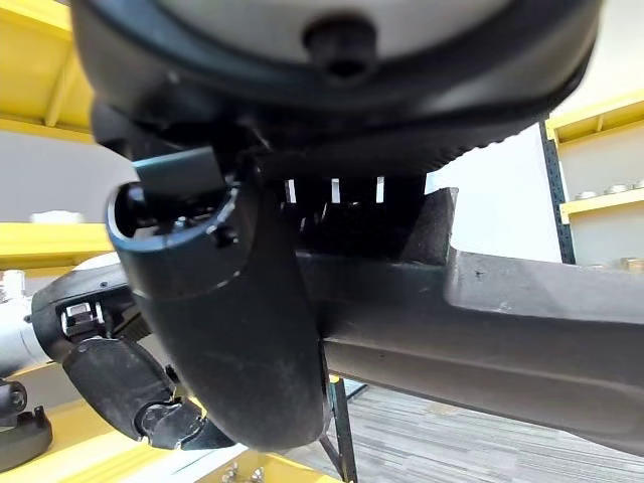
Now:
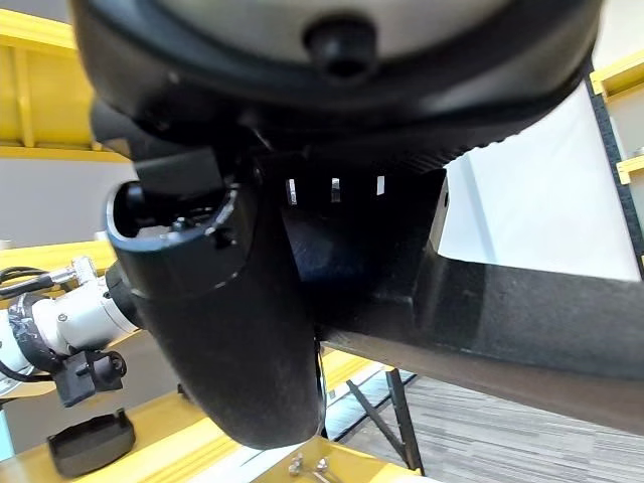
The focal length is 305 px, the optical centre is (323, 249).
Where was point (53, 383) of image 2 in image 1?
out of view
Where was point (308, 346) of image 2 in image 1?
on the gripper
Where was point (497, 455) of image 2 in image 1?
[430, 469]
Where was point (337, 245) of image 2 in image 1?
moved
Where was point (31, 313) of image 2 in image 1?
out of view
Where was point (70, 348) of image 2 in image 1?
out of view
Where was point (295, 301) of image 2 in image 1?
on the gripper
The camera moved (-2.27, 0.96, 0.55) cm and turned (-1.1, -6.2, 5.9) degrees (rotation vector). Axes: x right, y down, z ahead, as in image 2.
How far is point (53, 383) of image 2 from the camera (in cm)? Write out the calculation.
In image 1: out of view, so can't triangulate
Depth ≈ 24.3 cm
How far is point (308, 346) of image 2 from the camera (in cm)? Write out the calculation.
In image 1: it moves with the camera, so can't triangulate
Depth ≈ 8.0 cm
